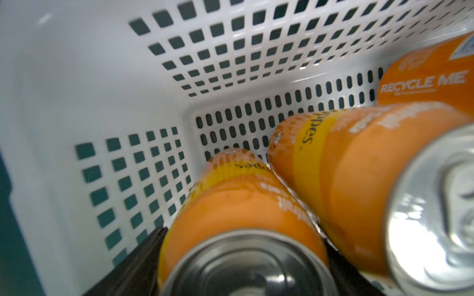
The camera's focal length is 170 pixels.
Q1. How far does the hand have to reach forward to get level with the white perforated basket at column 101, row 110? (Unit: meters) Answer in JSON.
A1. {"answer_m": 0.017}

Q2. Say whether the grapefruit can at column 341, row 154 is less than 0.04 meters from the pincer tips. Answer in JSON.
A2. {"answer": false}

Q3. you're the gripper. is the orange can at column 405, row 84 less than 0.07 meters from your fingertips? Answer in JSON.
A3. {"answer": false}

